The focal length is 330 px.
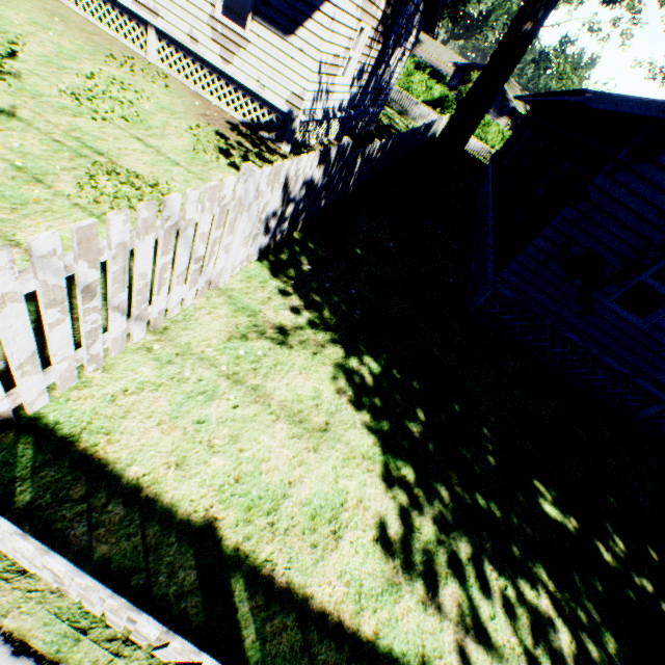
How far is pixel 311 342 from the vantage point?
17.8 ft

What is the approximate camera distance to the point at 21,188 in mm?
4898

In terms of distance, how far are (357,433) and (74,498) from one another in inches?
124

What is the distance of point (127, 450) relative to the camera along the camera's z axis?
3312mm

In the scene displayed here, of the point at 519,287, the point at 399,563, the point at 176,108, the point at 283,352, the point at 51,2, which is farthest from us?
the point at 51,2

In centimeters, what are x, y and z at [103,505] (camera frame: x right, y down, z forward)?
(-204, 154, 296)

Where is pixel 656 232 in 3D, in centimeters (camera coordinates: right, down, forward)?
(614, -190, 631)

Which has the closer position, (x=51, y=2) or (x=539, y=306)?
(x=539, y=306)

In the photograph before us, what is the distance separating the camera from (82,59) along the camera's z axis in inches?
335

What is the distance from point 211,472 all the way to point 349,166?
740 cm

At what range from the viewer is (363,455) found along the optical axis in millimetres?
4449

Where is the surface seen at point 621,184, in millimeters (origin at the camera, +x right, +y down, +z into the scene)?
(5324, -2724, 6117)

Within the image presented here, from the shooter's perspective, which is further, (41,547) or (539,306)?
(539,306)

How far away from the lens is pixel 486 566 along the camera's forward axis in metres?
4.17

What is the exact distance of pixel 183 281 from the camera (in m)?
4.13

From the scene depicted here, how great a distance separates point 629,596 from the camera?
190 inches

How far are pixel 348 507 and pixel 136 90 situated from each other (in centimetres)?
1077

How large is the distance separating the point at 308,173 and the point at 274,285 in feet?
6.79

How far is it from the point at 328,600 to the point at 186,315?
3784 mm

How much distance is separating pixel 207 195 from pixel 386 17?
11.9 metres

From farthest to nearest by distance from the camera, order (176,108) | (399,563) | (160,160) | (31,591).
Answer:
(176,108) > (160,160) > (399,563) > (31,591)

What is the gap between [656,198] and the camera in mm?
6055

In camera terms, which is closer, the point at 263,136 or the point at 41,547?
the point at 41,547
